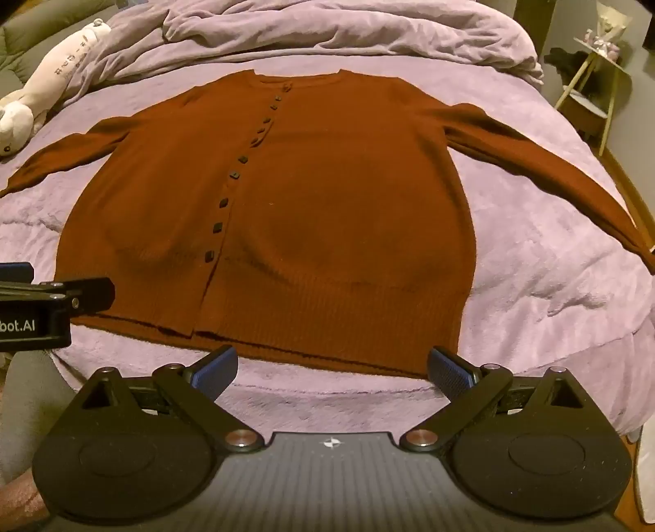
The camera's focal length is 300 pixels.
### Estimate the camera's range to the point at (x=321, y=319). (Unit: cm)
It's 23.8 cm away.

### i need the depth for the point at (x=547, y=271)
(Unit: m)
0.265 m.

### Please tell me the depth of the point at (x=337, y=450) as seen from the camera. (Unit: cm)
Close to 5.1 cm.

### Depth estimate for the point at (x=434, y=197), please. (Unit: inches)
That's 11.4 in.

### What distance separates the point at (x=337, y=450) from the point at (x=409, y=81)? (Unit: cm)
Close to 64.0 cm.

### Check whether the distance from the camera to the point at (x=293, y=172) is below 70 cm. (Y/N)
Y

